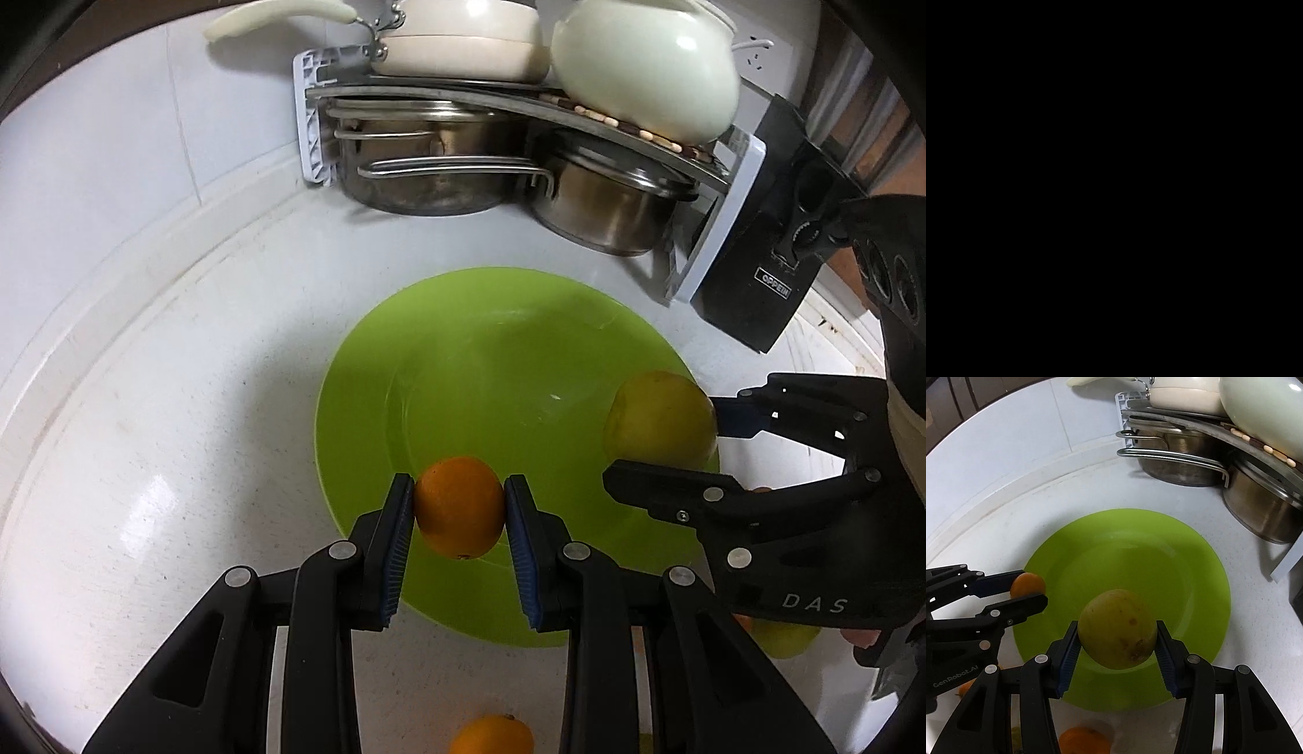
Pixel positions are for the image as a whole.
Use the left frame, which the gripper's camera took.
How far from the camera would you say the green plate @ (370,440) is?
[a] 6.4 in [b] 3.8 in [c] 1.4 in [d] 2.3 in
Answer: [a]
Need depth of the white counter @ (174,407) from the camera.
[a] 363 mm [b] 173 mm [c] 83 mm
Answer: [b]
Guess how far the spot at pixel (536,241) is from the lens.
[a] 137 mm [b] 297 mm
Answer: [b]
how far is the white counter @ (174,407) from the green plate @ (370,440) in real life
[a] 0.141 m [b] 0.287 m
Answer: [a]
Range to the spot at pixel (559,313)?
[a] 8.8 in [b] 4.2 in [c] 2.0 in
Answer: [a]
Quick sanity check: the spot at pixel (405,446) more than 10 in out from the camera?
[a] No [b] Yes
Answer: [a]
